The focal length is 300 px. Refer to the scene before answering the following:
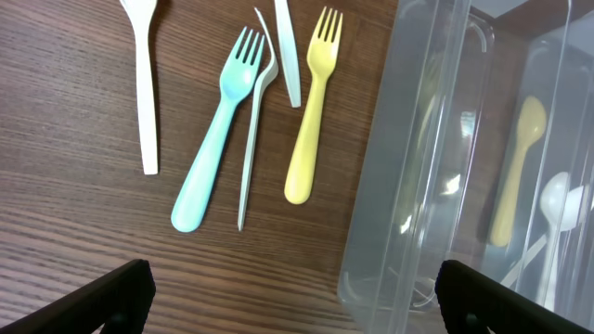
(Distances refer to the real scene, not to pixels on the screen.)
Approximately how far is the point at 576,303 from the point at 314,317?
0.315m

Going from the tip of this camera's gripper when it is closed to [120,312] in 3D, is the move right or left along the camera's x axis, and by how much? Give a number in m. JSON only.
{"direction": "left", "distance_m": 0.046}

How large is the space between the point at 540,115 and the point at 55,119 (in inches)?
17.09

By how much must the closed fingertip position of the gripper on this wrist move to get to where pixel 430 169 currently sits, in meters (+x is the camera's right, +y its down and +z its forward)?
(0.080, -0.033, 0.083)

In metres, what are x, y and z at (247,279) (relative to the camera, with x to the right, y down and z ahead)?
(-0.040, 0.089, 0.240)

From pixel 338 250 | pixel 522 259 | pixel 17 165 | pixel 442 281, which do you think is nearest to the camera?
pixel 442 281

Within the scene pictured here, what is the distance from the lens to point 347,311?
0.865 feet

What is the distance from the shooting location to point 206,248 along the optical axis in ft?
0.758

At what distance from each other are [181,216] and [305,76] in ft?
0.485

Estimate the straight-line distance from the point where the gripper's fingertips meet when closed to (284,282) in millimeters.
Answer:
165

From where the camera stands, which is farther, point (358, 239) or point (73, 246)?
point (358, 239)

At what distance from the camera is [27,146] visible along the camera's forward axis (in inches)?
7.84

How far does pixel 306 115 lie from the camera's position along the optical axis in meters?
0.247

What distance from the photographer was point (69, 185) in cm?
20.6

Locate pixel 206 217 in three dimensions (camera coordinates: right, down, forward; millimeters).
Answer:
(-70, 38, 231)

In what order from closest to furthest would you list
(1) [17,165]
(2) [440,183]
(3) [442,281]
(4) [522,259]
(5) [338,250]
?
(3) [442,281]
(1) [17,165]
(5) [338,250]
(2) [440,183]
(4) [522,259]

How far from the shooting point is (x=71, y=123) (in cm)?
20.6

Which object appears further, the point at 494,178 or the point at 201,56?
the point at 494,178

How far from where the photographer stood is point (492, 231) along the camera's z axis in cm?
30.4

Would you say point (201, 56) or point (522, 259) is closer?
point (201, 56)

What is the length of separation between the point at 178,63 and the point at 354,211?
18.5cm

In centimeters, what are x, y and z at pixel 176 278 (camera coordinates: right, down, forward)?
(-9.1, 8.4, 22.6)

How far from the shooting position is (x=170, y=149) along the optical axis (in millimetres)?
223

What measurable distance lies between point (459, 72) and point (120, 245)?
0.331m

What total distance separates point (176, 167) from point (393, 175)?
0.185 m

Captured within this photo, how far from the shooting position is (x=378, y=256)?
0.271 m

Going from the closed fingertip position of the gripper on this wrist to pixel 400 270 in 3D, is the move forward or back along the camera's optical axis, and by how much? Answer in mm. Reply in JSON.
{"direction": "forward", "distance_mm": 83}
